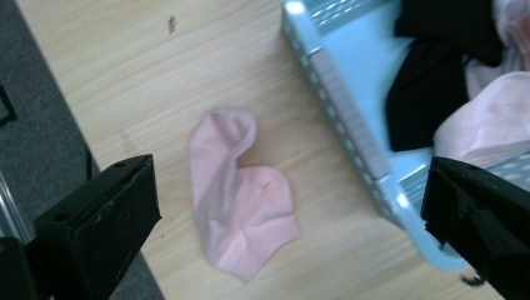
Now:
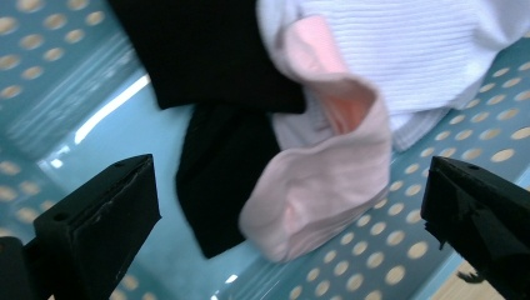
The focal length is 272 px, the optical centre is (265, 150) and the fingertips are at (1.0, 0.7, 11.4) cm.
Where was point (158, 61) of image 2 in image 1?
out of view
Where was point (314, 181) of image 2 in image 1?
[507, 110]
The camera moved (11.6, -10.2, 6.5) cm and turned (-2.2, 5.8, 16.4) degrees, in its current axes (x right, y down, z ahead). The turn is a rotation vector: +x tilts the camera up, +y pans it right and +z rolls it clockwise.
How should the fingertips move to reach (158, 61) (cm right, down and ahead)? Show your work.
Same point in image 1: out of view, so can't triangulate
Depth by eye: about 14.8 cm
Right of the camera = (x - centre x) * depth / focal length = (158 - 265) * 14.8 / 272 = -5.8 cm
Down from the camera = (y - centre y) * depth / focal length = (61 - 150) * 14.8 / 272 = -4.8 cm
From the fingertips = (right, down, depth) - fingertips = (-5.8, -4.8, 14.8) - (1.0, 0.7, 11.4) = (-6.8, -5.5, 3.4) cm
Between the fingers? no
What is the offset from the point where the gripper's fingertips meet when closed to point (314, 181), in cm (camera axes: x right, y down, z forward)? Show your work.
Same point in image 1: (507, 110)
Lens distortion: small
Without the rotation = (507, 110) rotated by (2.2, -5.8, -16.4) degrees = (444, 44)
Parallax in y = 44 - 181 = -137 px
Pixels from centre = 44 - 150 = -106 px
Depth = (focal length * move down - pixels from centre * move ahead) / parallax = (272 * (-10.2) - (-106) * 6.5) / (-137) = (-2774.4 - (-689)) / (-137) = -2085.4 / (-137) = 15.2 cm
Right of the camera = (x - centre x) * depth / focal length = (314 - 265) * 15.2 / 272 = 2.7 cm
Down from the camera = (y - centre y) * depth / focal length = (181 - 150) * 15.2 / 272 = 1.7 cm
From the fingertips = (right, down, depth) - fingertips = (2.7, 1.7, 15.2) - (1.0, 0.7, 11.4) = (1.7, 1.0, 3.8) cm
Between the fingers? no
